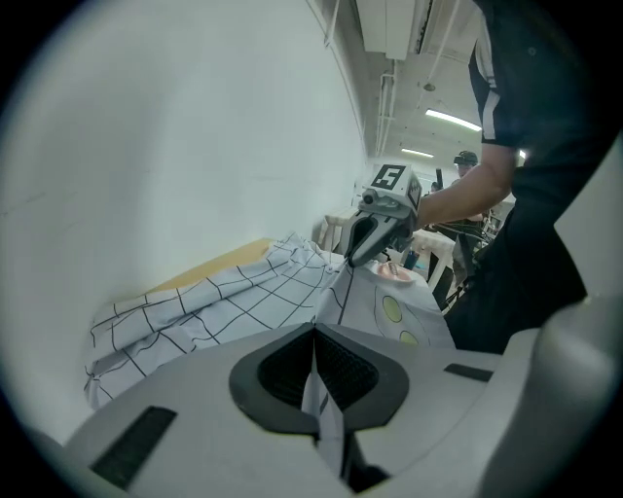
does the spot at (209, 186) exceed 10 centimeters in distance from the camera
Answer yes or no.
yes
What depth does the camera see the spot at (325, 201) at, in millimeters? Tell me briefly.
Looking through the camera, the spot at (325, 201) is about 1357 millimeters away.
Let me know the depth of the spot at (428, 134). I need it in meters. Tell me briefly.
The spot at (428, 134) lies at roughly 3.77 meters from the camera.
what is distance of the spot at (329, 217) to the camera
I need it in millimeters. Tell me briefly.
The spot at (329, 217) appears at a camera distance of 1100 millimeters.
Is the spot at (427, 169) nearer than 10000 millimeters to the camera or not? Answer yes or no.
yes
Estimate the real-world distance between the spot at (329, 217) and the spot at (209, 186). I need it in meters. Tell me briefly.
The distance separating the spot at (329, 217) and the spot at (209, 186) is roughly 0.87 meters.
